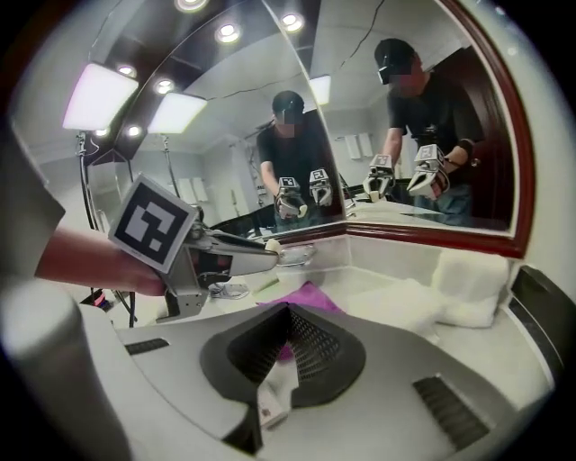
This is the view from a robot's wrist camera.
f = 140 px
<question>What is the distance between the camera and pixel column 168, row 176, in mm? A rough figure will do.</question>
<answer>1305 mm</answer>
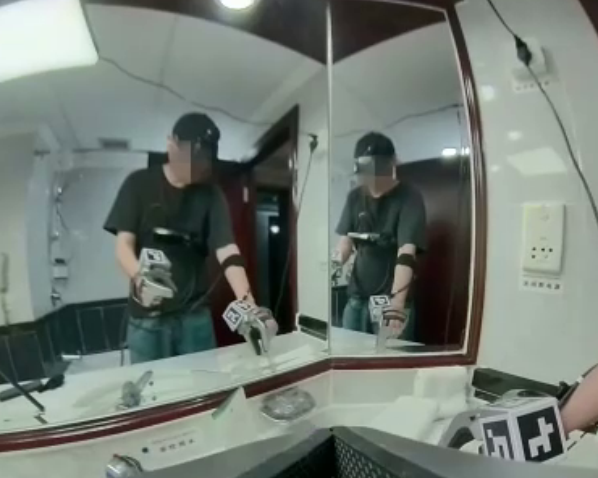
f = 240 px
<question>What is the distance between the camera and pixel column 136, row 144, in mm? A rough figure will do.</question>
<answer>1846 mm</answer>
